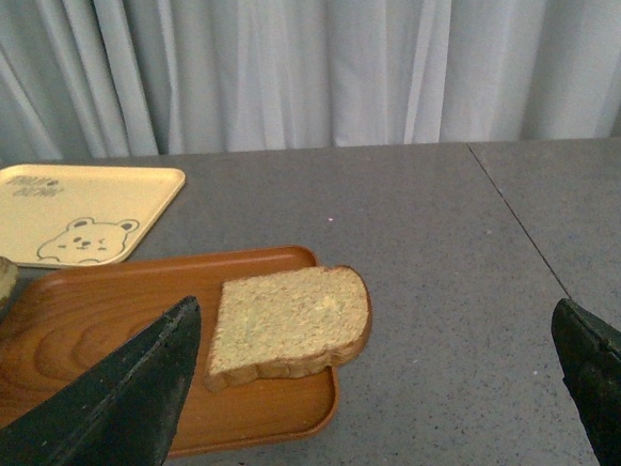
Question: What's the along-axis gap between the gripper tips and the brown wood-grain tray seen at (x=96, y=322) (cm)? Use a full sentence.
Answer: The fingertips would come level with the brown wood-grain tray seen at (x=96, y=322) after a forward move of 22.3 cm.

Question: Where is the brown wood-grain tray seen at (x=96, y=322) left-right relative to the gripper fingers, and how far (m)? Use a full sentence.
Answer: Compared with the fingertips, the brown wood-grain tray seen at (x=96, y=322) sits off to the side by 0.245 m to the left.

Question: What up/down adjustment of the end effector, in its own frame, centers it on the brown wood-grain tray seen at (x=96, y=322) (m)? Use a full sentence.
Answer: For the arm to point straight at the brown wood-grain tray seen at (x=96, y=322), its up/down shift in gripper coordinates is 0.223 m down.

